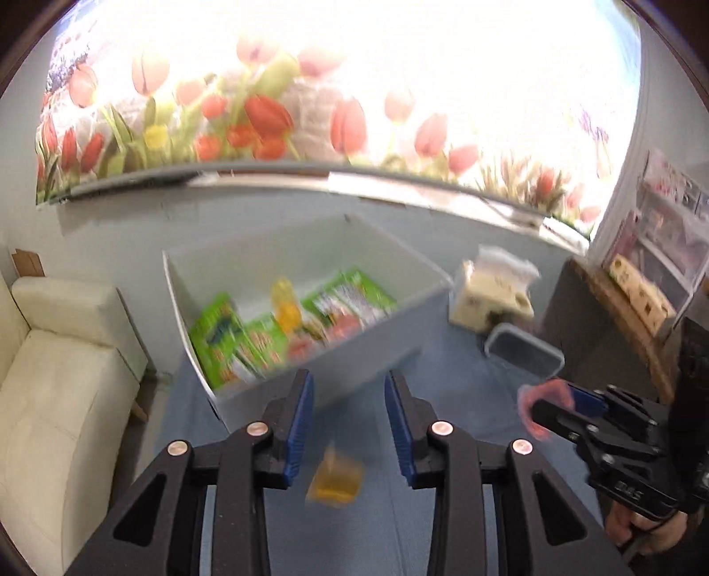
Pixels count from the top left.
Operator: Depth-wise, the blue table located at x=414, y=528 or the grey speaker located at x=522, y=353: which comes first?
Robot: The blue table
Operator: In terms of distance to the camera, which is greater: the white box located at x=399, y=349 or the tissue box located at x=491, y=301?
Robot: The tissue box
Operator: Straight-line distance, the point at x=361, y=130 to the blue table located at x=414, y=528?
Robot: 535 millimetres
